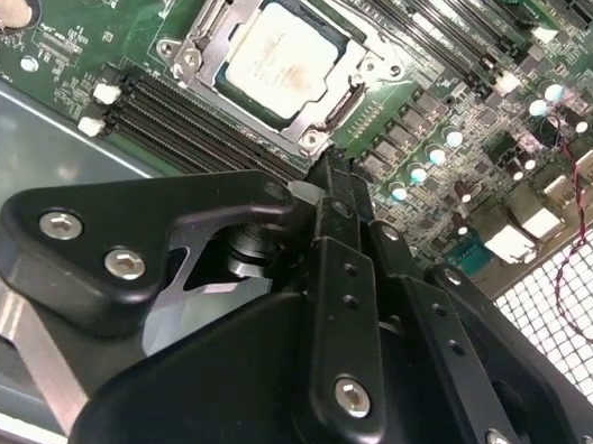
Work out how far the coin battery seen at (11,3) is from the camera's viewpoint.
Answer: 195 mm
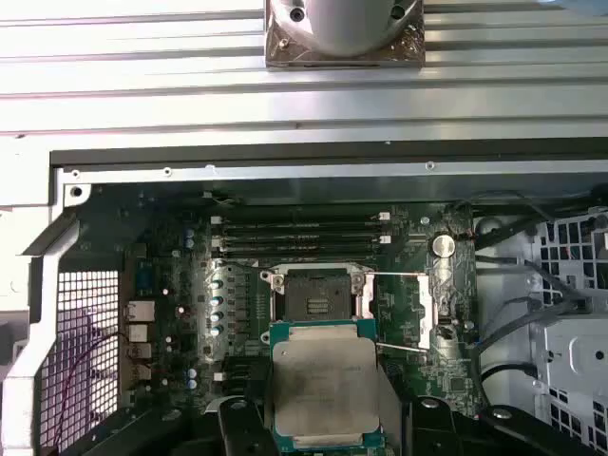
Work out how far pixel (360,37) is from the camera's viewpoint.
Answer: 344 mm
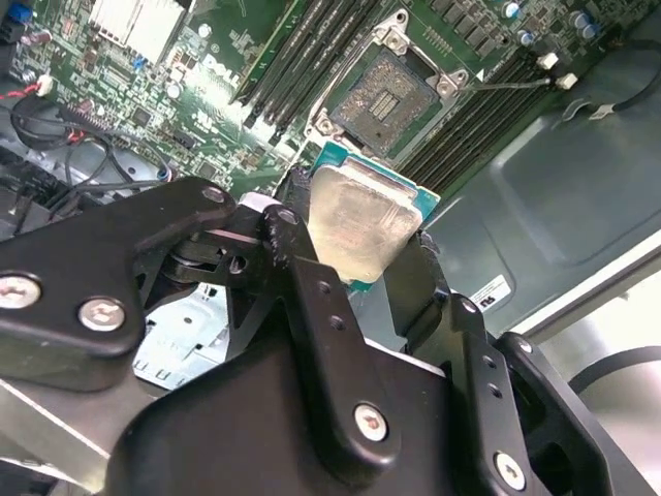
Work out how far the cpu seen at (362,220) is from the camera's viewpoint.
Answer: 145 mm
